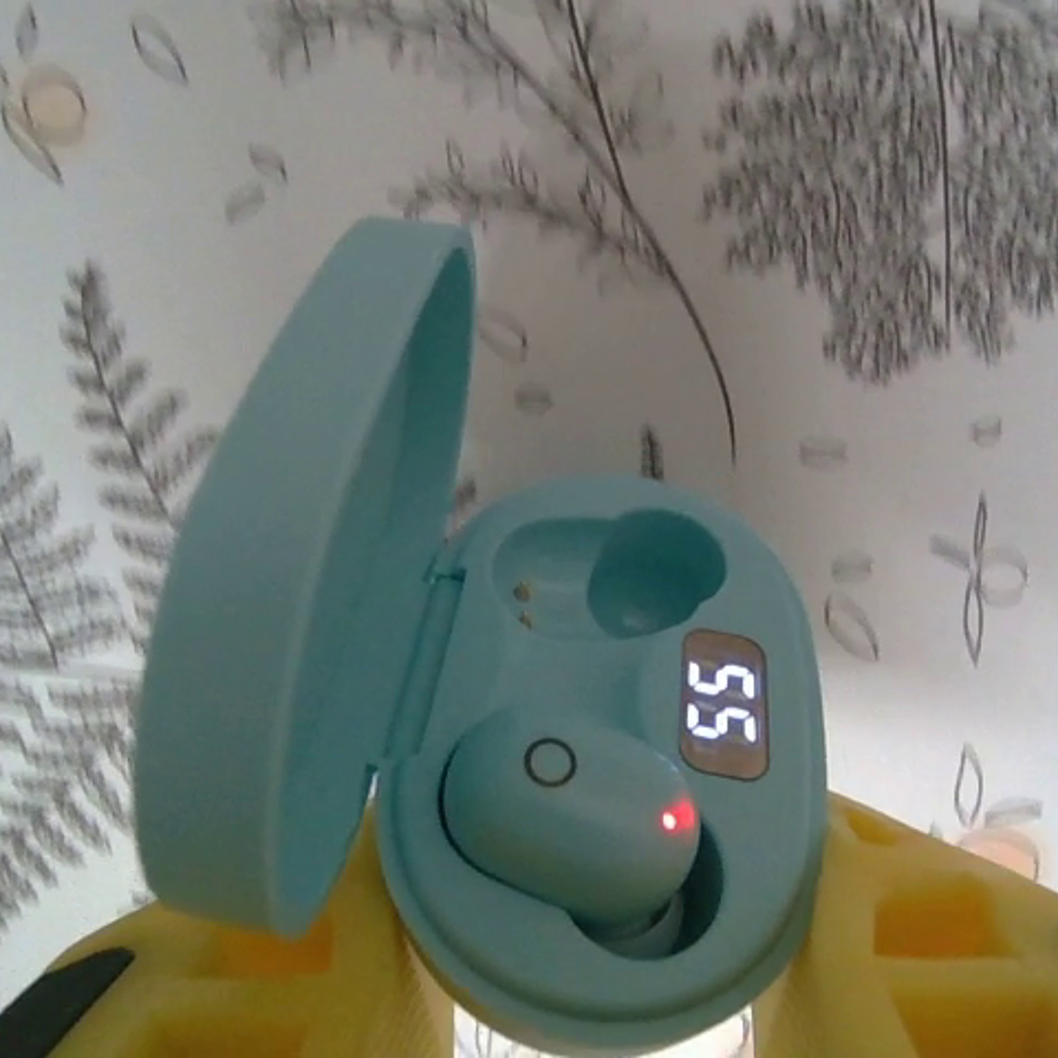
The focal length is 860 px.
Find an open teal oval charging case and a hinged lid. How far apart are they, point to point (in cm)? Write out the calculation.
Open teal oval charging case: at (785, 882), depth ≈ 6.9 cm
Hinged lid: at (300, 596), depth ≈ 5.1 cm
Difference in the image plane ≈ 4.1 cm
Depth difference = 6.9 - 5.1 = 1.8 cm
Straight-line distance = √(difference in the image plane² + depth difference²) = √(4.1² + 1.8²) = 4.5 cm
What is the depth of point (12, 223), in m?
0.104
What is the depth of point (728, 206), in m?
0.106
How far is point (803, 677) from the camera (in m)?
0.083
